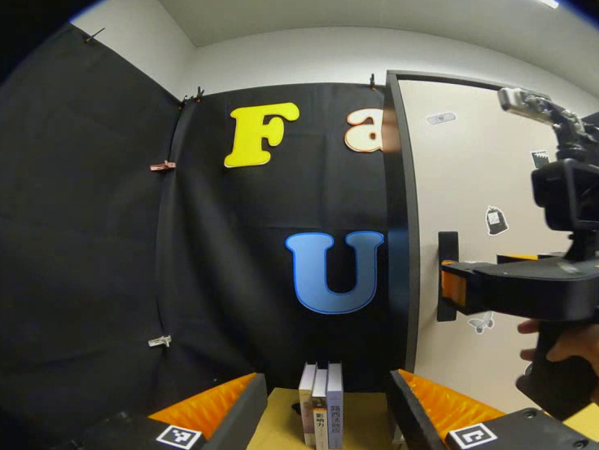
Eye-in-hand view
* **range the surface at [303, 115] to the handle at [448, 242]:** 82 centimetres.
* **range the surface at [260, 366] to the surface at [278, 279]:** 38 centimetres.
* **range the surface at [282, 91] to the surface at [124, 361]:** 127 centimetres.
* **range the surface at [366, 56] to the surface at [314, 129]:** 56 centimetres.
